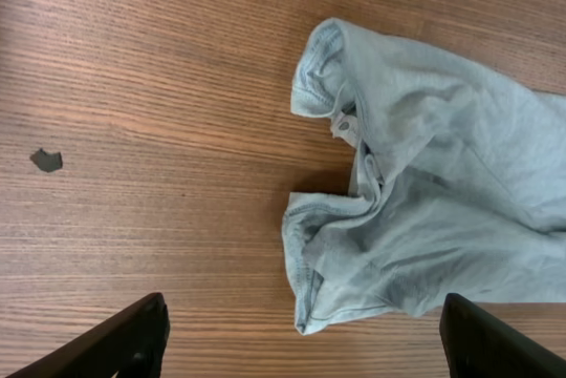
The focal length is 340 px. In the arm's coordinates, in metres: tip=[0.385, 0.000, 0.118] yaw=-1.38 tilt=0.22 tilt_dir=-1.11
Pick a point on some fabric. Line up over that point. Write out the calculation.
Fabric: at (487, 213)
Spot straight below the gripper: (262, 163)
Error right in the image ~ 0.176 m
Error up in the image ~ -0.051 m
Image right, in the arm's axes = (cos(yaw), sin(yaw)) = (cos(-1.38), sin(-1.38)) = (0.190, -0.982)
Image up, in the arm's axes = (-sin(yaw), cos(yaw)) = (0.982, 0.190)
Move = error right * image right + error up * image up = 0.176 * (0.190, -0.982) + (-0.051) * (0.982, 0.190) = (-0.017, -0.183) m
New position = tip + move = (0.385, 0.000) + (-0.017, -0.183) = (0.368, -0.183) m
Length of the move = sqrt((-0.017)**2 + (-0.183)**2) = 0.184 m
Already lined up (within 0.02 m)? 0.184 >= 0.02, so no
